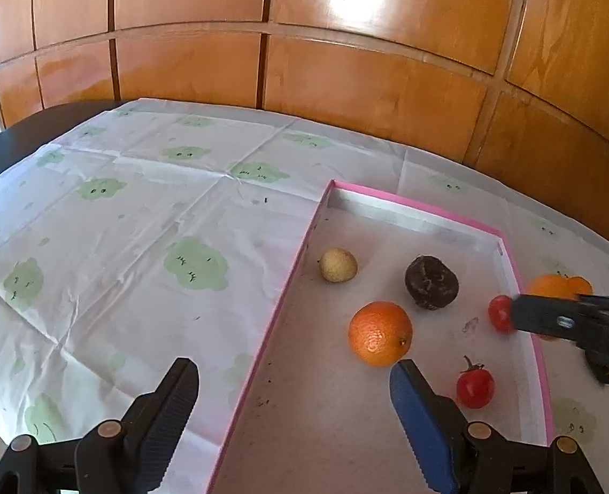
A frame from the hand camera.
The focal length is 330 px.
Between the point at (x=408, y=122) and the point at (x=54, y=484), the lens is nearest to the point at (x=54, y=484).
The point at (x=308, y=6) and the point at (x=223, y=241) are 42.9 centimetres apart.
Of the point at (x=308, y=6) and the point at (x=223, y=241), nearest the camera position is the point at (x=223, y=241).
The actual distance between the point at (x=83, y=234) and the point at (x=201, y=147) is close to 20.4 centimetres.
